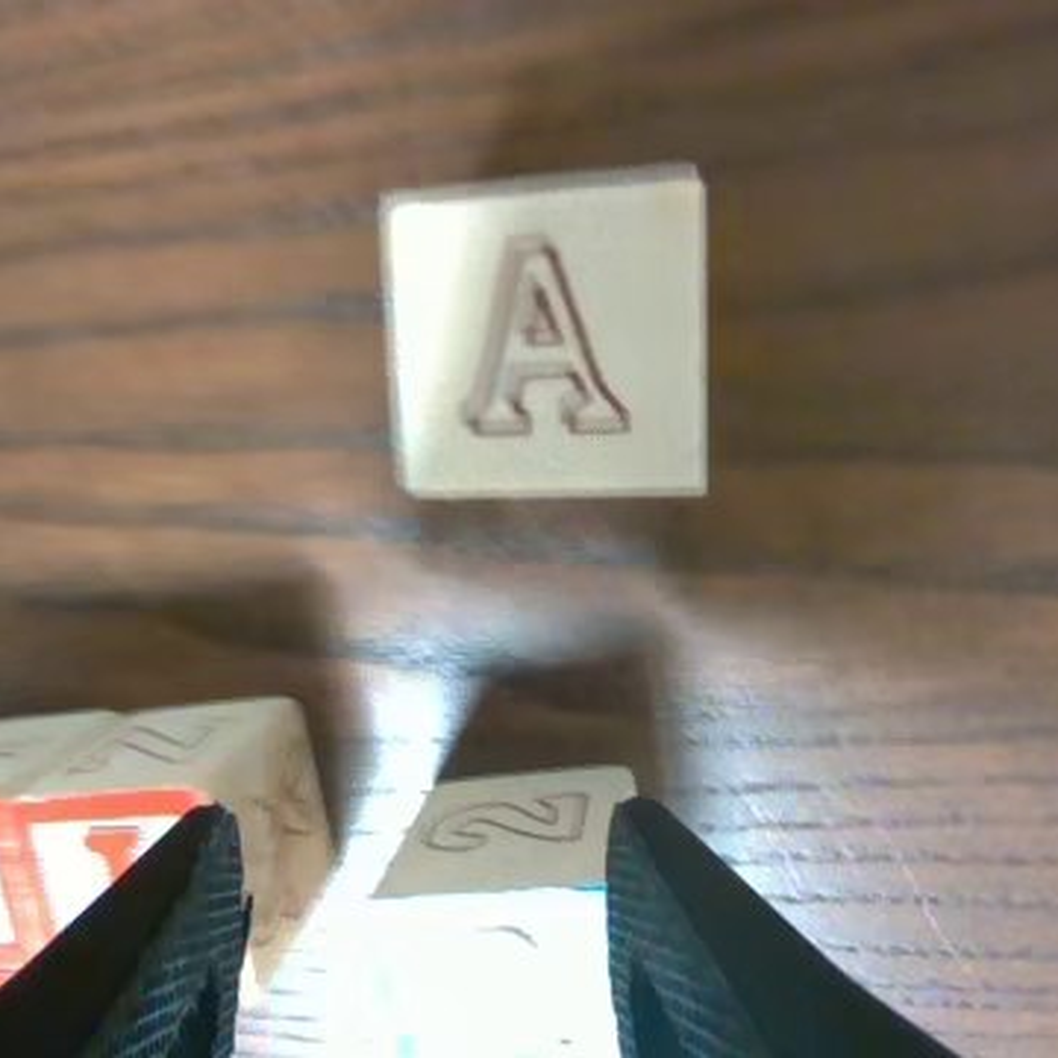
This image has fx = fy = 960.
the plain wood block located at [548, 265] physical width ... 3.0 centimetres
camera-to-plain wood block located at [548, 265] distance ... 9.0 centimetres
